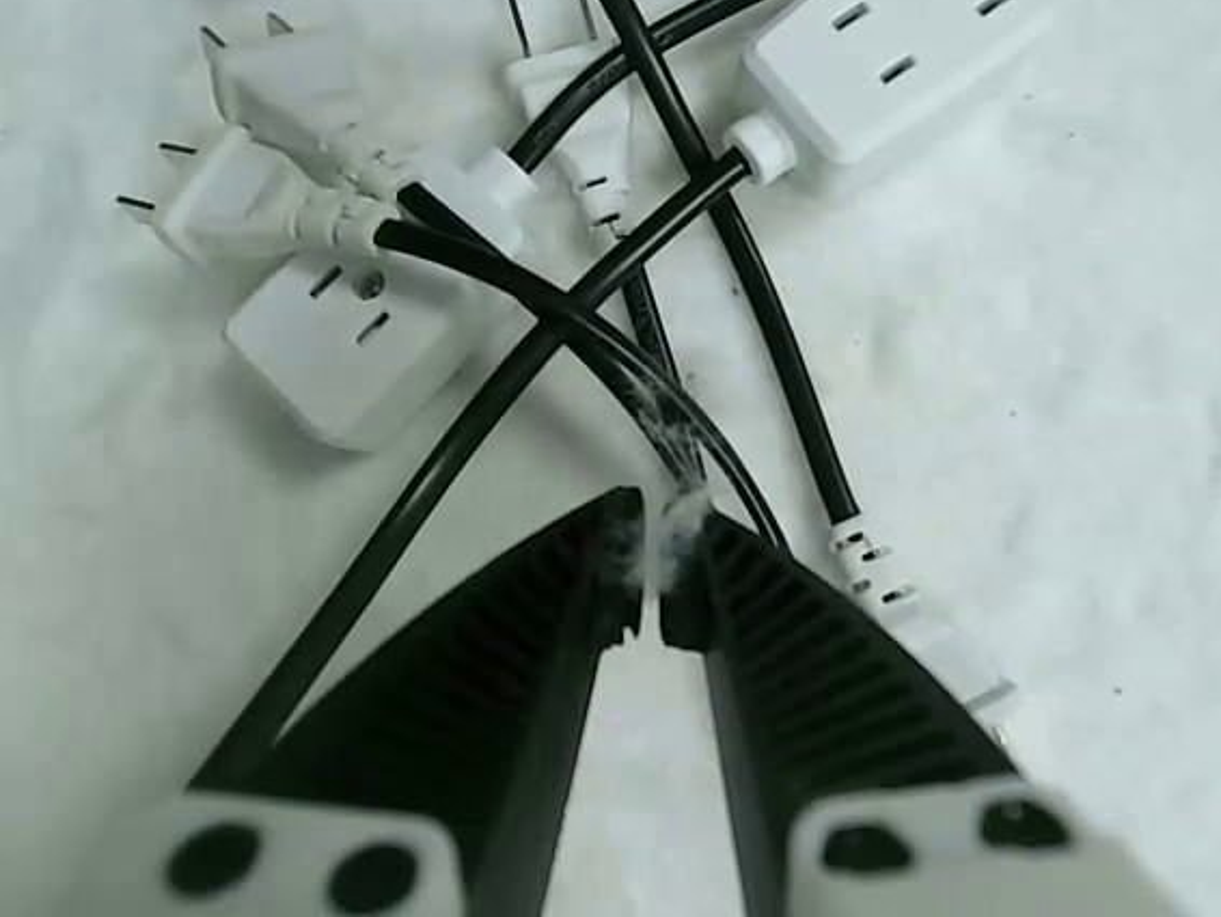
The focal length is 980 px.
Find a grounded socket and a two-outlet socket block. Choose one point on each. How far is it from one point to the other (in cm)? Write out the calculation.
Grounded socket: pixel (348, 339), depth: about 16.5 cm
Two-outlet socket block: pixel (896, 29), depth: about 16.3 cm
Difference across the image: about 10.5 cm
Depth difference = 16.5 - 16.3 = 0.2 cm
Straight-line distance = sqrt(difference across the image^2 + depth difference^2) = sqrt(10.5^2 + 0.2^2) = 10.5 cm
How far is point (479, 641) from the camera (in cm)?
10.3
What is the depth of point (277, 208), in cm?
16.2
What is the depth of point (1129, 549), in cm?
16.9
